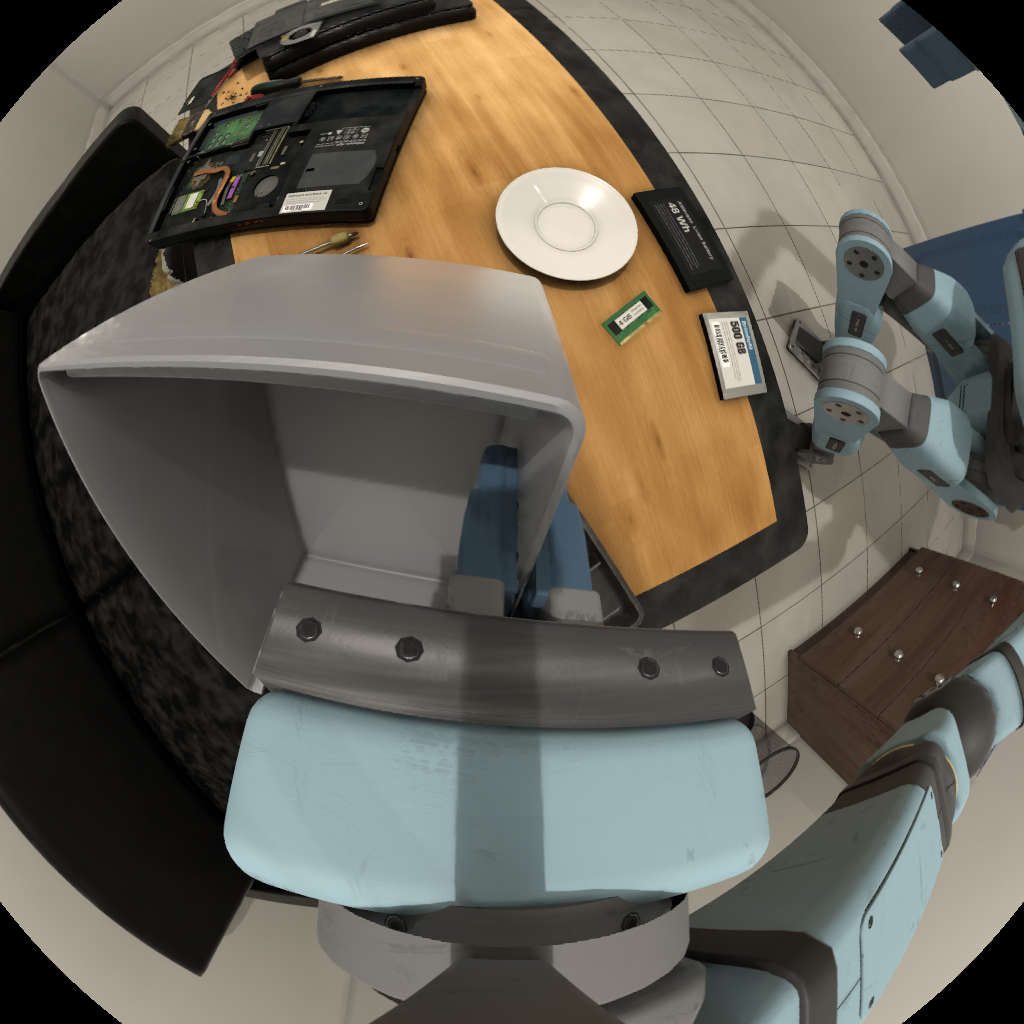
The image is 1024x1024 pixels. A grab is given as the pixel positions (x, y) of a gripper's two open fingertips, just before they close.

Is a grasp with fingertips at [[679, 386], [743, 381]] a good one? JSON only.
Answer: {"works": false, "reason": "finger_hits_object"}

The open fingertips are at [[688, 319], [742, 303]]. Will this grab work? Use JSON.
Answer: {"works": false, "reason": "slips"}

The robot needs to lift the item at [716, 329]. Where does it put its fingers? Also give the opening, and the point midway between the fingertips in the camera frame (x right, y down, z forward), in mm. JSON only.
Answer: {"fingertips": [[703, 359], [760, 354]], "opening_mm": 89, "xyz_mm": [252, -176, 367]}

